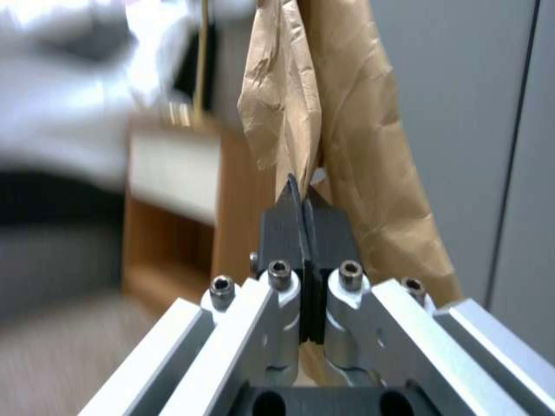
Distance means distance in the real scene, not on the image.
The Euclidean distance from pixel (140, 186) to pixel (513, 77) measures 990 millimetres.
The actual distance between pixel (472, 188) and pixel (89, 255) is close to 1049 millimetres.
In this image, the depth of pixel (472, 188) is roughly 656 millimetres.
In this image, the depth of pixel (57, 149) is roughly 711 millimetres.
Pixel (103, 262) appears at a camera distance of 877 millimetres.
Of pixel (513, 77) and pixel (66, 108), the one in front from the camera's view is pixel (513, 77).
